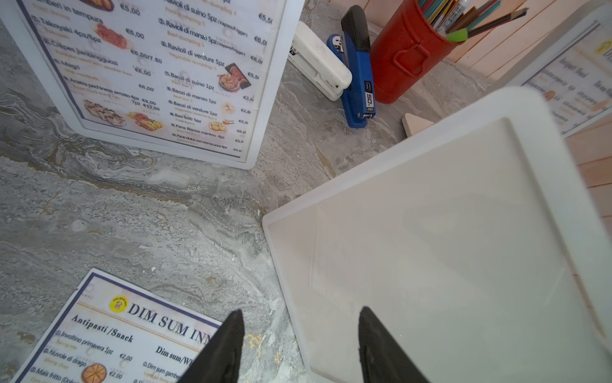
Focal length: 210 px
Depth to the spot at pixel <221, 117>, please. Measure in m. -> ~0.19 m
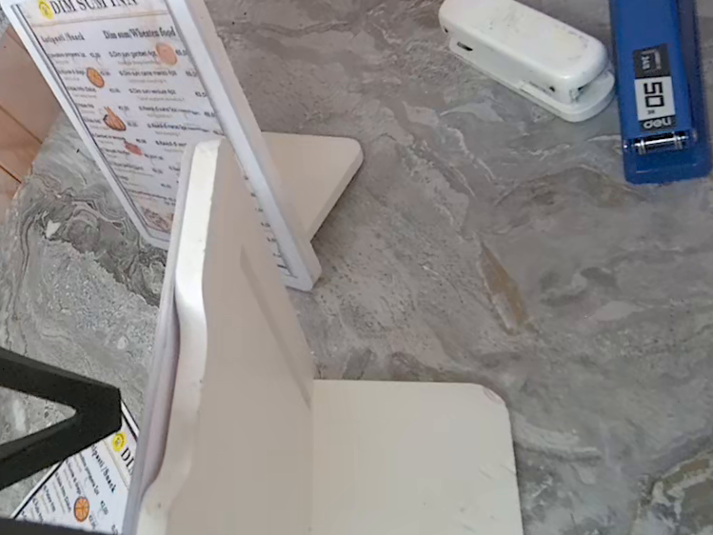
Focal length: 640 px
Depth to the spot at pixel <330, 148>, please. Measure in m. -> ~0.46 m
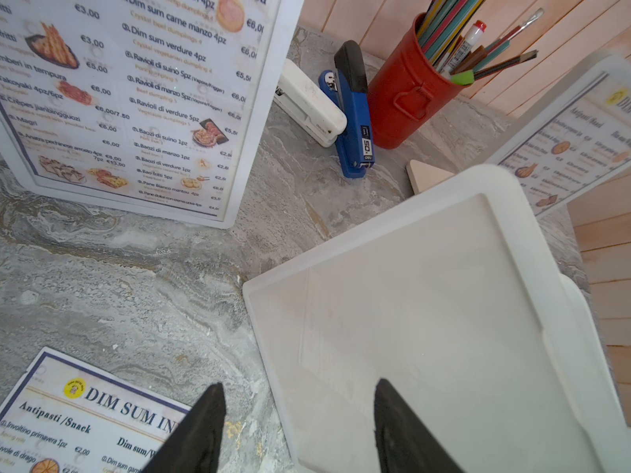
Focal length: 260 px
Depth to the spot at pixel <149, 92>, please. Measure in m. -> ~0.15 m
